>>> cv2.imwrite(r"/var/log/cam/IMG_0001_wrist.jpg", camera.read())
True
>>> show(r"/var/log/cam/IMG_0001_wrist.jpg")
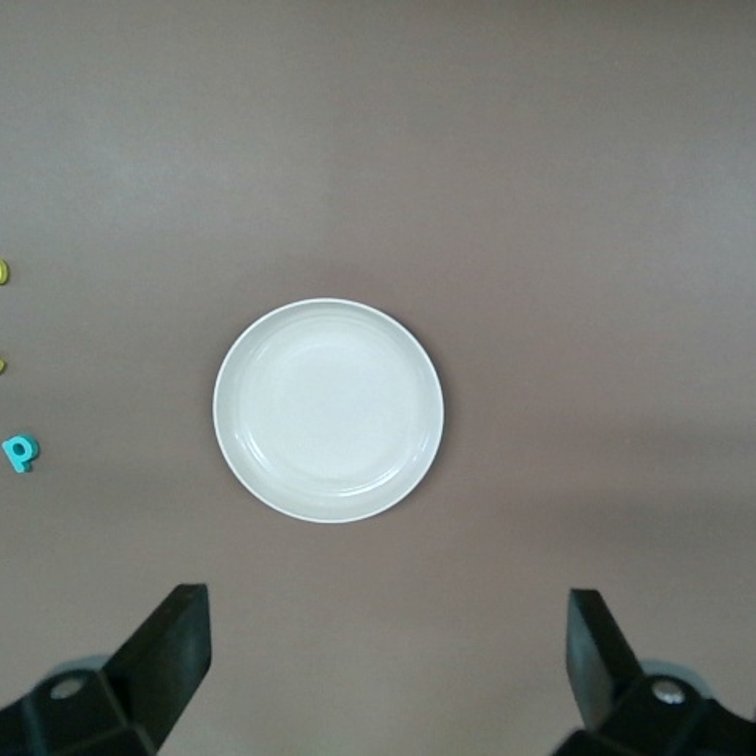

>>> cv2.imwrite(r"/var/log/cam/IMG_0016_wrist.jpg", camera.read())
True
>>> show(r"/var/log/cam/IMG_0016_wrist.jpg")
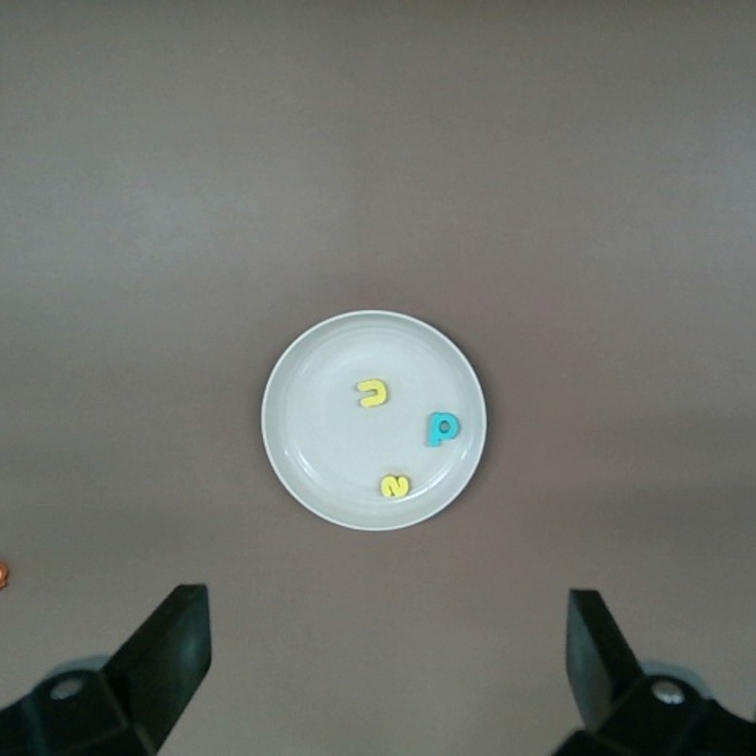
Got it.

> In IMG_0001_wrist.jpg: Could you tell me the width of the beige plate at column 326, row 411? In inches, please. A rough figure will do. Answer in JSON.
{"result_in": 8}
